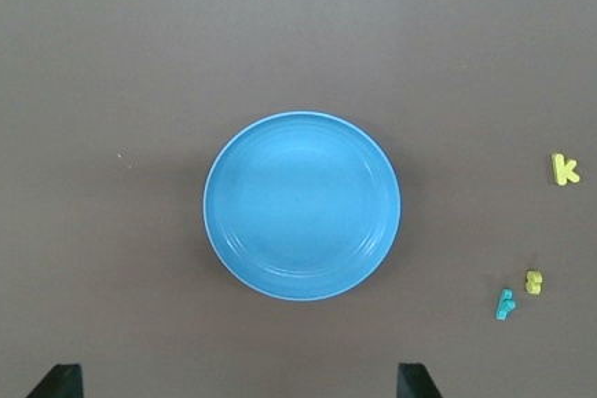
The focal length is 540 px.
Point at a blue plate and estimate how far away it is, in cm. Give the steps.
Pixel: (303, 189)
Opposite edges: (204, 205), (399, 205)
Size in the image = 399 - 204 = 195 px
True size ≈ 19.6 cm
Distance from the camera = focal length × true size / size in the image = 540 × 19.6 / 195 = 54.3 cm
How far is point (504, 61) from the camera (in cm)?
52.0
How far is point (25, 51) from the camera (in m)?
0.53
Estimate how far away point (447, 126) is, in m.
0.54
